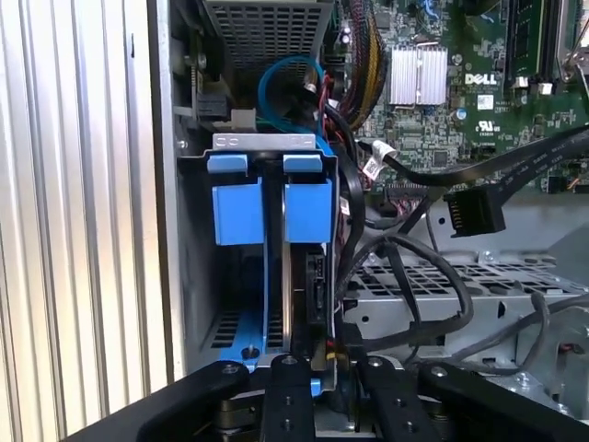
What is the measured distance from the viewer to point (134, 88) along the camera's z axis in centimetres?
29.9

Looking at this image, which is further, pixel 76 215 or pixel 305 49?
pixel 76 215

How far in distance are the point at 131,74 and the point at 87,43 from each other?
40 millimetres

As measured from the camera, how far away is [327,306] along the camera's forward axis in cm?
17.3

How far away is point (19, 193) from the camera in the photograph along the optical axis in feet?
0.98

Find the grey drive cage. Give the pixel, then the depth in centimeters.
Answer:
[261, 142], 15.6 centimeters

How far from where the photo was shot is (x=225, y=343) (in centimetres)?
21.5

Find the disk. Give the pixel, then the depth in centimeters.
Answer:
[306,295], 17.0 centimeters

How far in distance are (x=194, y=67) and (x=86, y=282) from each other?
236 mm

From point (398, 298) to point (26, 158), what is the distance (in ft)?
1.02

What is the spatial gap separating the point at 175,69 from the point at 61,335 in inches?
11.12

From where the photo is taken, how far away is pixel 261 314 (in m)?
0.26

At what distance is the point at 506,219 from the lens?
319mm

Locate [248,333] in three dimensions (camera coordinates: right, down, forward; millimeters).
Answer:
(-29, 67, 225)

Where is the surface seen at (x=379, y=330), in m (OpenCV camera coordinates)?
(0.053, 0.067, 0.230)

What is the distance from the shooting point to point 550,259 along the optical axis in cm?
29.3

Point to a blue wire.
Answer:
[262, 93]

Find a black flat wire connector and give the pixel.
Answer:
(473, 212)

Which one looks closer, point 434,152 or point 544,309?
point 544,309

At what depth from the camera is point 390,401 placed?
0.293 ft

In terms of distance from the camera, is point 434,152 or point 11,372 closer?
point 434,152
